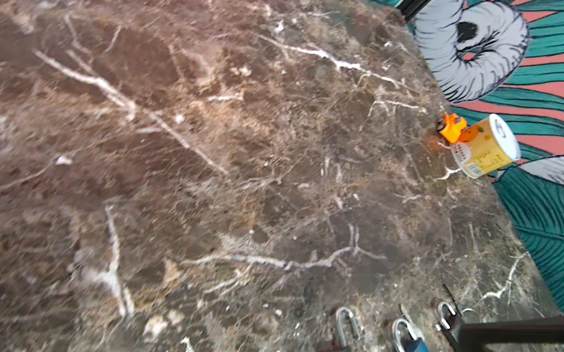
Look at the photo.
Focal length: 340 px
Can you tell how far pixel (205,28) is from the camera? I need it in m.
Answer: 0.364
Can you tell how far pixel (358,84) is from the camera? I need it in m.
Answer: 0.505
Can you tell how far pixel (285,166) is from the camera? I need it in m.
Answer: 0.348
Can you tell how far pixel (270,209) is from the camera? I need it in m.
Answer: 0.312
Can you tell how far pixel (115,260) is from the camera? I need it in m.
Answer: 0.215
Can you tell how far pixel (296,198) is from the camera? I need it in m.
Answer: 0.338
